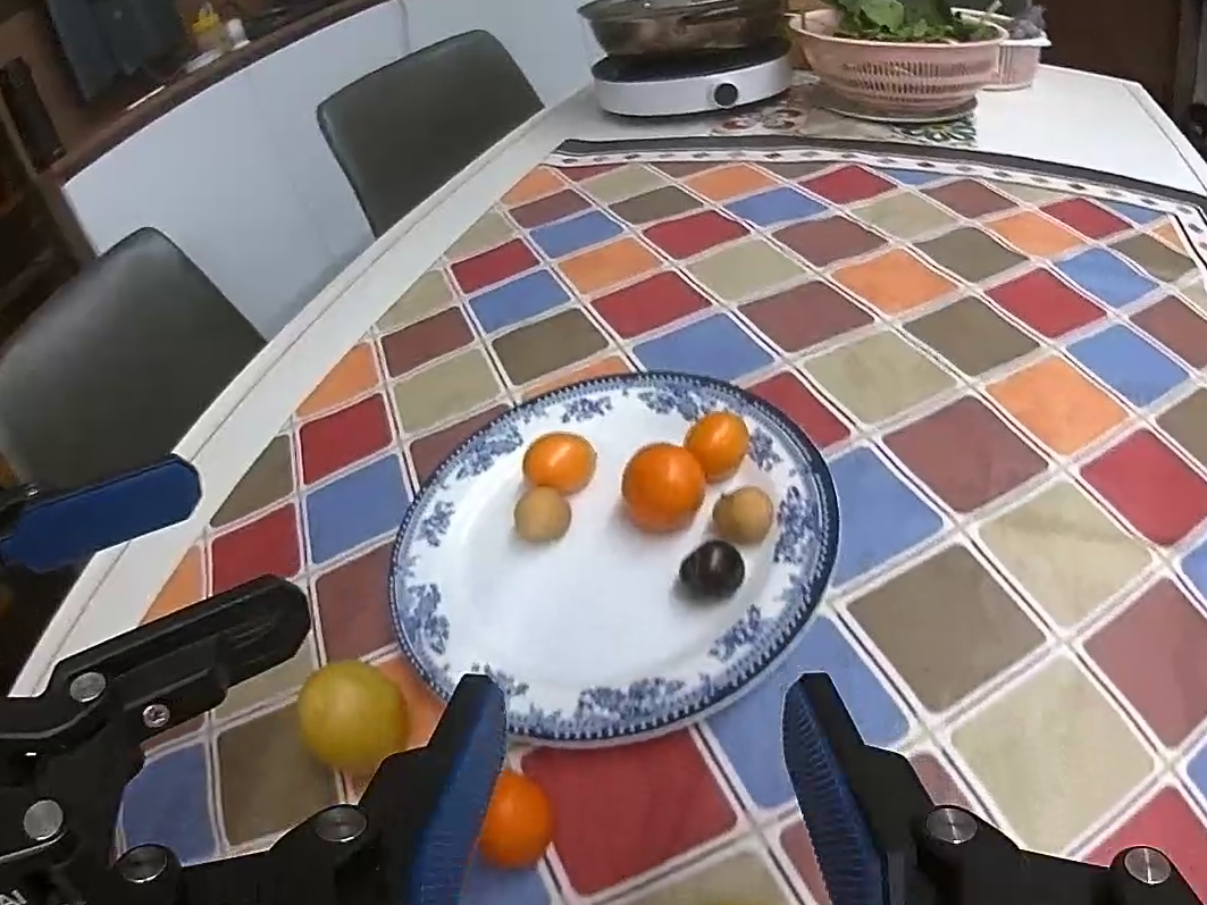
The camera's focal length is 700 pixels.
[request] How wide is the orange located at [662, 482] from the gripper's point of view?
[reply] 3.8 centimeters
